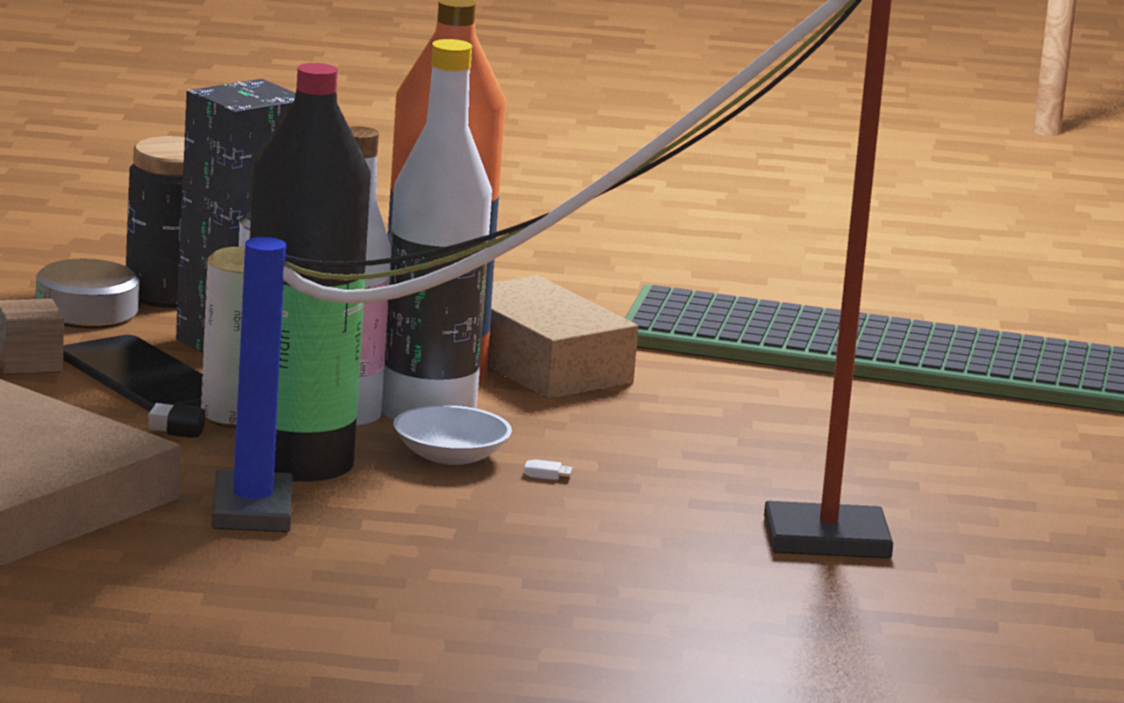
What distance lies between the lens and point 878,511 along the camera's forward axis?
304.3 centimetres

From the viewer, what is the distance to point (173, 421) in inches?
122.71

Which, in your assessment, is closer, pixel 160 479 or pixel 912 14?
pixel 160 479

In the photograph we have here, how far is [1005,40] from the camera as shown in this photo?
443.5cm

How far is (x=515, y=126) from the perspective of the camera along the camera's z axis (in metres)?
3.985

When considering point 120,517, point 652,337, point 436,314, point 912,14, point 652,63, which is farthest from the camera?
point 912,14

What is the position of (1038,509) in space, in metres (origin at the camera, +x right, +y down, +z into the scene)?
(0.366, 0.121, 3.114)

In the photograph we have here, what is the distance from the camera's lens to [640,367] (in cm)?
335.1

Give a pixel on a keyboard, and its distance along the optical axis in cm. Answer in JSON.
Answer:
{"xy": [882, 347], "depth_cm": 339.1}

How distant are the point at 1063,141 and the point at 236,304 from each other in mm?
1236

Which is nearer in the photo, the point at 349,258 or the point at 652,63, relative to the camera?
the point at 349,258

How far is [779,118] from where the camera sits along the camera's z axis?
4.083 meters

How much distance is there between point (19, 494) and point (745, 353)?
0.743m

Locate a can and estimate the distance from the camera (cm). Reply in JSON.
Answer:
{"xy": [90, 292], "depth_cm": 333.0}

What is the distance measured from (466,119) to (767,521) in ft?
1.296

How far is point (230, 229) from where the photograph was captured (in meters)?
3.251

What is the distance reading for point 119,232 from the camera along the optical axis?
358.6 centimetres

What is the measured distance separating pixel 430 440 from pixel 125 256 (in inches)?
19.47

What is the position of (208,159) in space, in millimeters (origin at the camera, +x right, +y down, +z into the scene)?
(-284, -154, 3254)
